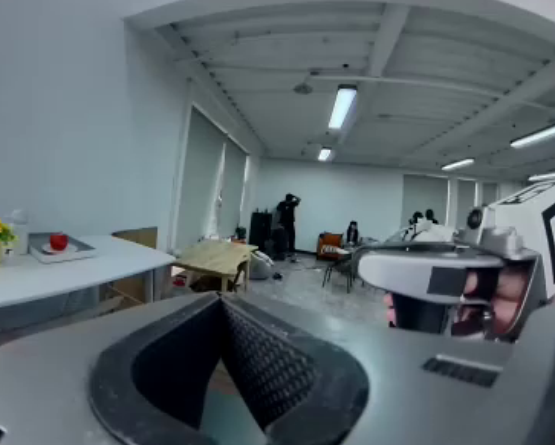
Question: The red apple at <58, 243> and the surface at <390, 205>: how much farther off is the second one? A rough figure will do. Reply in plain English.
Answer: Roughly 482 centimeters.

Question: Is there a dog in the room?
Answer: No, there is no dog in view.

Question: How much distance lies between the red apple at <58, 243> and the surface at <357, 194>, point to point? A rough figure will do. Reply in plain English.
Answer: Around 558 centimeters, point to point.

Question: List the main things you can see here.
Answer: Gripper, tables, tray, red fruit, chairs, people, window blinds, ceiling lights

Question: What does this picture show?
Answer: It is a wide-angle view past a gripper into a large white room with tables, a few people in the background and long lights on the ceiling.

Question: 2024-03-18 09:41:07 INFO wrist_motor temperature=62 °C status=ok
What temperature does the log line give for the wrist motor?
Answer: 62 °C

